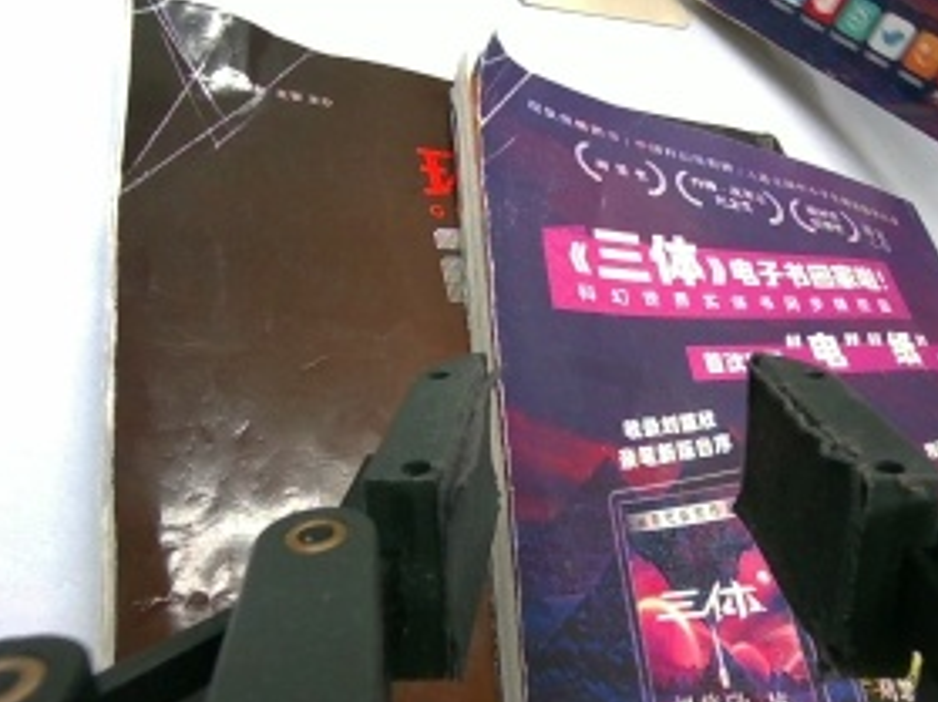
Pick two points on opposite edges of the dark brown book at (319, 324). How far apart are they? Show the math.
Real size ≈ 6.8 cm
Edges: (119, 324), (465, 324)
Apparent size = 465 - 119 = 346 px
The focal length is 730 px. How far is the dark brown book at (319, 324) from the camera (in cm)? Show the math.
Distance from the camera = focal length · real size / apparent size = 730 · 6.8 / 346 = 14.3 cm
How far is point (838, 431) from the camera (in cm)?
8.0
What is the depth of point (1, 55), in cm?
16.1
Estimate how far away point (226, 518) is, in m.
0.123
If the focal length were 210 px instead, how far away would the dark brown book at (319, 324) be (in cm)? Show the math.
Distance from the camera = focal length · real size / apparent size = 210 · 6.8 / 346 = 4.1 cm
